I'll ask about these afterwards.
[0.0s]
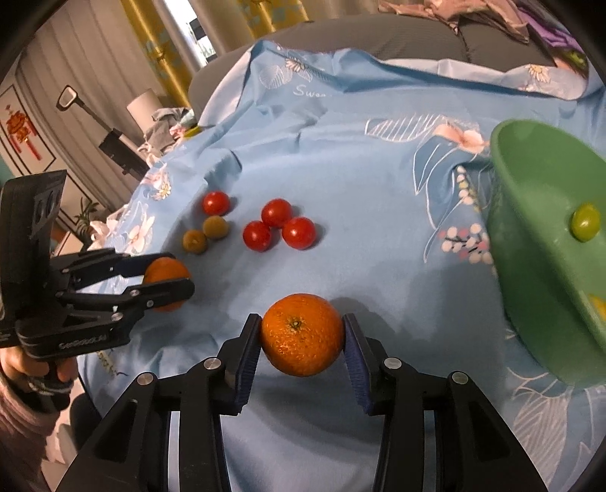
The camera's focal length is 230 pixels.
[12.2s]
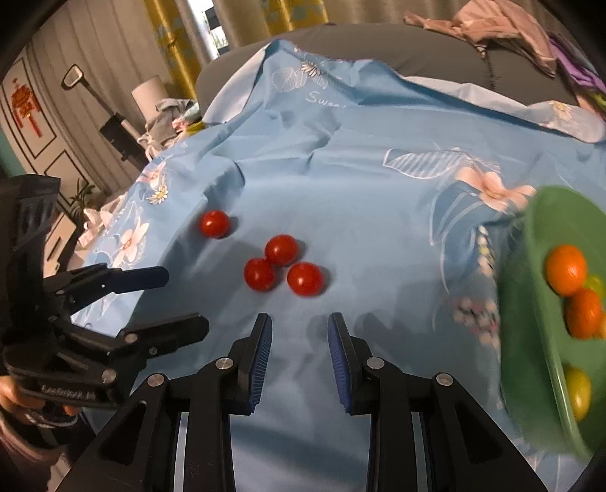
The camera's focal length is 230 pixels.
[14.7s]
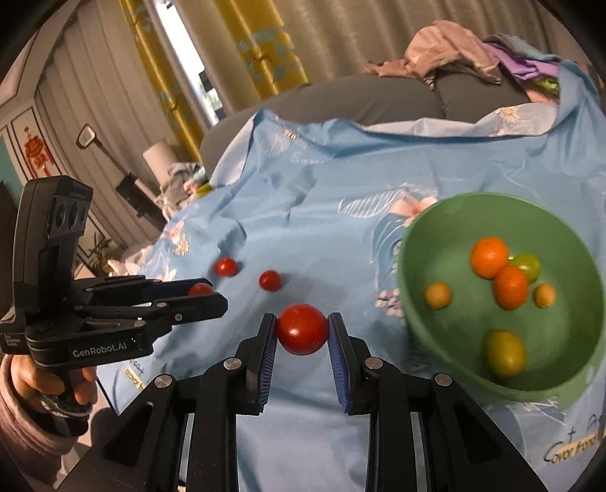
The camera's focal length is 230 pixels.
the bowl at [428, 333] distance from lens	4.6 inches
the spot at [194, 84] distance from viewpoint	32.2 inches
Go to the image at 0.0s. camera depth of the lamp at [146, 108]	29.6 inches
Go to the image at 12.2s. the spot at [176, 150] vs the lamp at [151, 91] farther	the lamp at [151, 91]
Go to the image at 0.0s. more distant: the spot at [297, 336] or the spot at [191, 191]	the spot at [191, 191]
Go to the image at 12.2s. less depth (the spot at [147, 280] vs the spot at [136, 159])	the spot at [147, 280]
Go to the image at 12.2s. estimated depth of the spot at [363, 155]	8.9 inches
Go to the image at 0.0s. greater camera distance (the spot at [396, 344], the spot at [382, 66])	the spot at [382, 66]
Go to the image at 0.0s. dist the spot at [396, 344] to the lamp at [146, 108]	50.5 inches
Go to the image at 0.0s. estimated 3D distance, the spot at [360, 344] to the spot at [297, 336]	1.1 inches
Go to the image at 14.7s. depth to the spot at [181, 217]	24.0 inches
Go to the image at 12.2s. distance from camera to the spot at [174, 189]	12.3 inches
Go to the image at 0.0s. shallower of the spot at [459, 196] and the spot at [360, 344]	the spot at [360, 344]
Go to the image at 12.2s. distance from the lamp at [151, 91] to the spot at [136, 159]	17.9 inches
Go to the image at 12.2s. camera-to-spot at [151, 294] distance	7.4 inches
